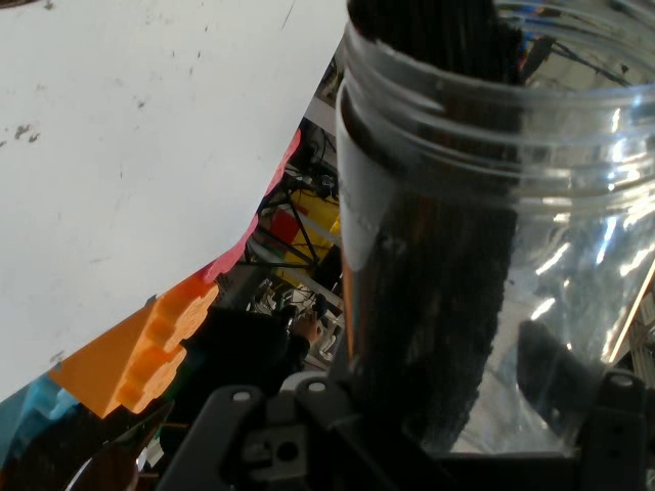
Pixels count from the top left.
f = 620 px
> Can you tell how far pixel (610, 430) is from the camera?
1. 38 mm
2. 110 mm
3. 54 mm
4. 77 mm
2
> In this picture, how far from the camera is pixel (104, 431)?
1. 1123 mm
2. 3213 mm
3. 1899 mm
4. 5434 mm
1
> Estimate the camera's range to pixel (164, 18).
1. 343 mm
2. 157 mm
1
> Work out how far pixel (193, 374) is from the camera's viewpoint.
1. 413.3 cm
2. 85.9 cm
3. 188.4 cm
3
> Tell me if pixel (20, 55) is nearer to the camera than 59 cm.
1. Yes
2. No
1
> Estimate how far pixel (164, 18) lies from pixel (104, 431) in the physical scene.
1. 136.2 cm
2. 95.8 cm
2
